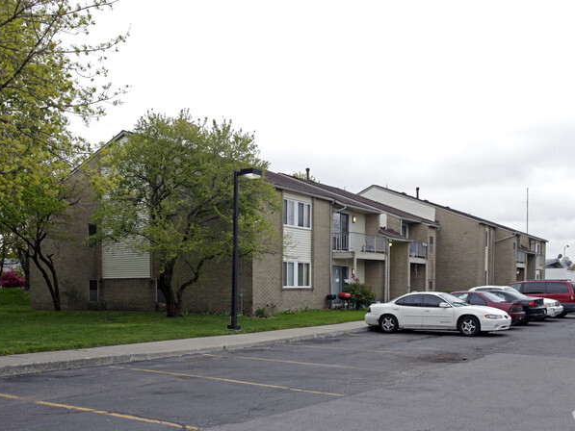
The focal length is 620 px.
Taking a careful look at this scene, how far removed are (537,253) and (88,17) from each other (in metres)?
55.2

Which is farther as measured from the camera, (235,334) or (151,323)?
(151,323)

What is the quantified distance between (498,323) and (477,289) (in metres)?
6.53

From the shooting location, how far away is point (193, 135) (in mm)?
23513

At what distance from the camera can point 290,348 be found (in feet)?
51.6

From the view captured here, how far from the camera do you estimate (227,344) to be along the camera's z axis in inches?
612

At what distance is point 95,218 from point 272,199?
6.74 m

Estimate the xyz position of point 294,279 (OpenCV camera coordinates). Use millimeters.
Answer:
(318, 3019, 29110)

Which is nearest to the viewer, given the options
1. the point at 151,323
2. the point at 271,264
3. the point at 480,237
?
the point at 151,323

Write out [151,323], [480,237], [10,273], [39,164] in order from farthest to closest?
[10,273] > [480,237] > [151,323] > [39,164]

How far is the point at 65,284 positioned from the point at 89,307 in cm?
222

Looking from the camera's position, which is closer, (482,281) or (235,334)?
(235,334)

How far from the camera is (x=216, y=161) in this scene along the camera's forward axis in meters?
23.3

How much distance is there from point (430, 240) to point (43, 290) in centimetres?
2560

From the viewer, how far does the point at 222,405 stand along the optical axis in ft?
27.4

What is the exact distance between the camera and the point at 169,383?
10194 mm

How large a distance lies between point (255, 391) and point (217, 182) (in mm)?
14520

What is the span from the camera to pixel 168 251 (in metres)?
22.4

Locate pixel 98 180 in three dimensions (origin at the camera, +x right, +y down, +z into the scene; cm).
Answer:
(-424, -79, 1386)

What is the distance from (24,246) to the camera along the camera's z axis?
37175mm

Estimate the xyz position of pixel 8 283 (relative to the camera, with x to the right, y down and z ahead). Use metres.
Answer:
(-24.61, 5.98, 54.42)

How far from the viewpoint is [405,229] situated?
4269cm

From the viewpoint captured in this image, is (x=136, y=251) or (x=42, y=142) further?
(x=136, y=251)
